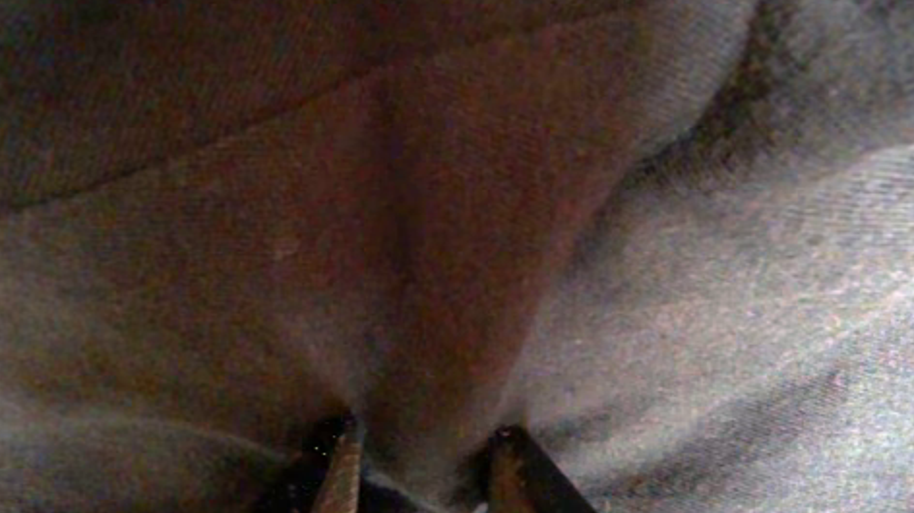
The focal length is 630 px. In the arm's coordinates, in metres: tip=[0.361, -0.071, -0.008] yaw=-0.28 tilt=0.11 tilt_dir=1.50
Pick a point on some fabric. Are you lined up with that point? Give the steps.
Fabric: at (182, 237)
Spot straight below the gripper: (421, 452)
Error right in the image ≈ -0.031 m
Error up in the image ≈ 0.036 m
Image right, in the arm's axes = (cos(yaw), sin(yaw)) = (cos(-0.28), sin(-0.28)) = (0.961, -0.276)
Image up, in the arm's axes = (-sin(yaw), cos(yaw)) = (0.276, 0.961)
Move = error right × image right + error up × image up = -0.031 × (0.961, -0.276) + 0.036 × (0.276, 0.961) = (-0.020, 0.043) m
Target = tip + move = (0.361, -0.071) + (-0.020, 0.043) = (0.341, -0.028) m
Distance to move = √((-0.020)² + 0.043²) = 0.047 m
Lined up (within 0.02 m)? 0.047 ≥ 0.02, so no
